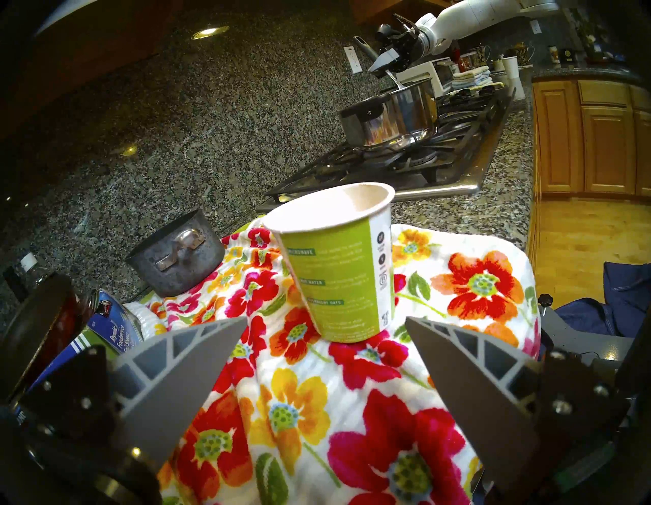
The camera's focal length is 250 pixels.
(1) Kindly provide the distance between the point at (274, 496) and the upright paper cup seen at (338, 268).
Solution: 0.128m.
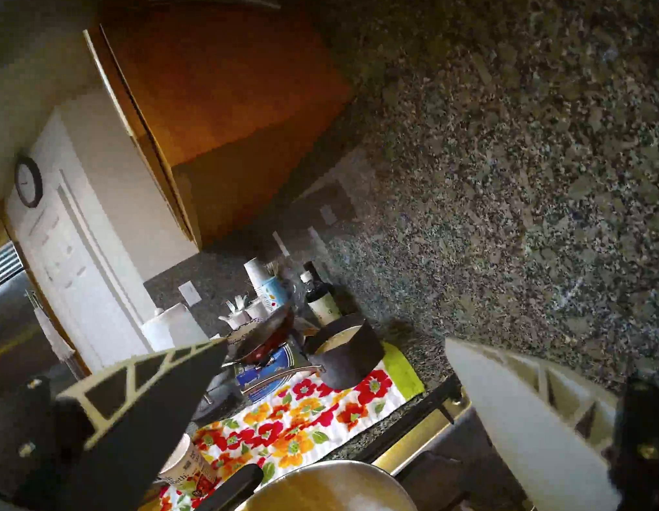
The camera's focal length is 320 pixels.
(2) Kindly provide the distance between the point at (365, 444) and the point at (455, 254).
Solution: 0.312m.
